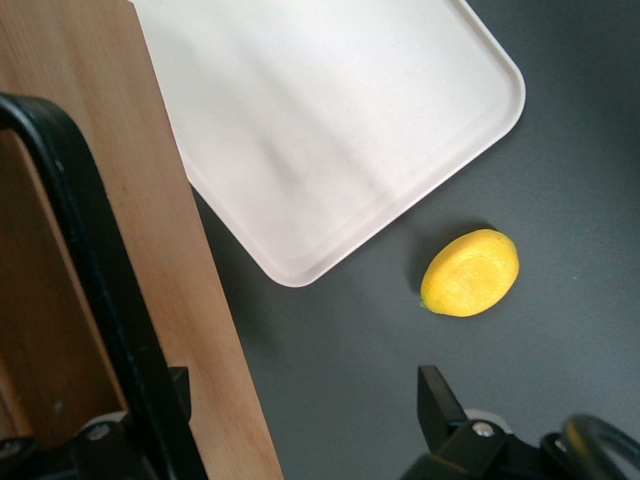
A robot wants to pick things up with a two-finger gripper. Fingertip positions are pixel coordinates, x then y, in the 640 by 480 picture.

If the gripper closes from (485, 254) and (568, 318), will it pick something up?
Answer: No

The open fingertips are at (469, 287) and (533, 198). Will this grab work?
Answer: No

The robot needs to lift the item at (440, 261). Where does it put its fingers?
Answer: [[417, 250], [513, 289]]

